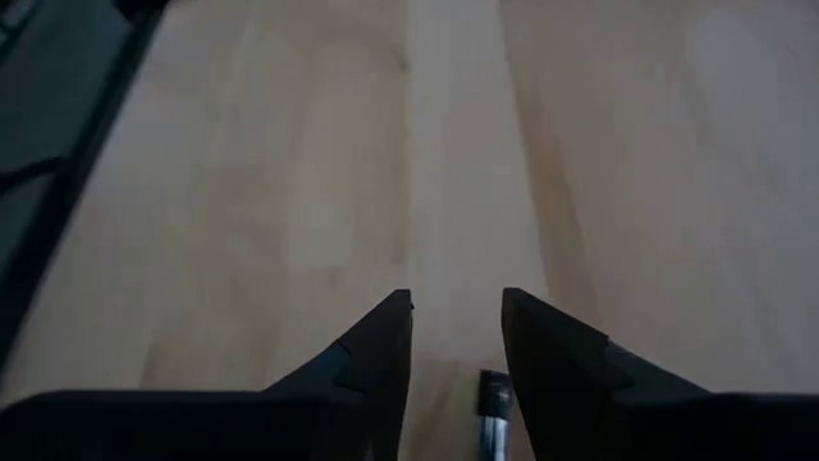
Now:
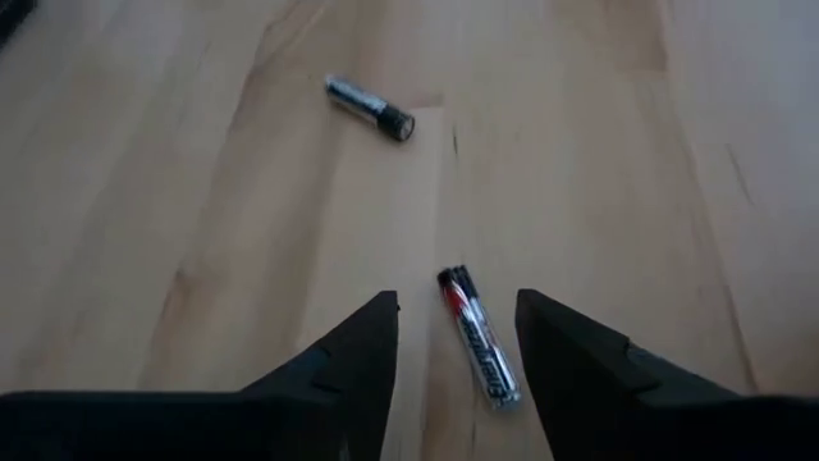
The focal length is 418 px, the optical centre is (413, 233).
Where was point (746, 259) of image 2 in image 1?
out of view
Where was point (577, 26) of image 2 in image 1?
out of view
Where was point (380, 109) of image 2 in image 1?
out of view
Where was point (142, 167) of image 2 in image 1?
out of view
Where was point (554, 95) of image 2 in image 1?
out of view
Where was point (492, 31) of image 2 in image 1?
out of view
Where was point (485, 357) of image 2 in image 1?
moved
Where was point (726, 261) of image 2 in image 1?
out of view
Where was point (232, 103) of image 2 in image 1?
out of view
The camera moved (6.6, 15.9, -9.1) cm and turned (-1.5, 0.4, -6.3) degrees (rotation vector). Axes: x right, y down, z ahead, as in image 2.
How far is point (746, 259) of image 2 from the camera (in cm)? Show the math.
Match in image 1: out of view, so can't triangulate
Estimated depth: about 13.3 cm
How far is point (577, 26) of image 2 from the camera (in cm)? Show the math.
Match in image 1: out of view, so can't triangulate
Estimated depth: about 19.3 cm
